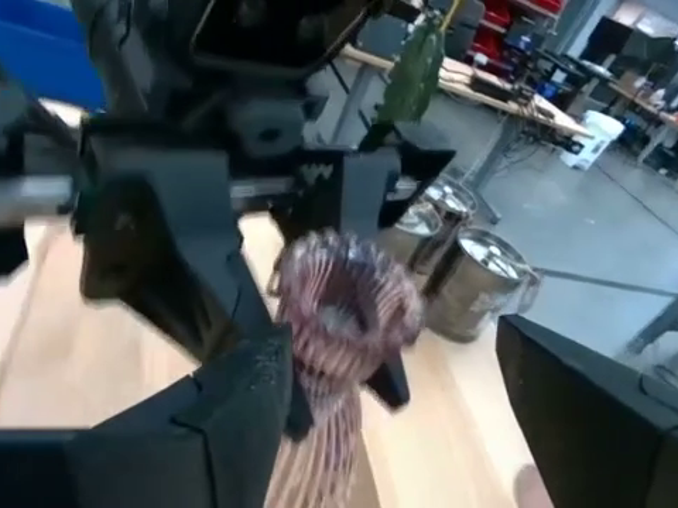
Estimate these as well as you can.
What's the as-the-crow-flies distance from the pink cup seen at [342, 318] to pixel [110, 28] in cm?
12.9 centimetres
What's the as-the-crow-flies distance from pixel [577, 192] to pixel [229, 277] in cm?
510.0 centimetres
What's the as-the-crow-flies distance from pixel [396, 219] to pixel [629, 398] in cm?
16.1 centimetres
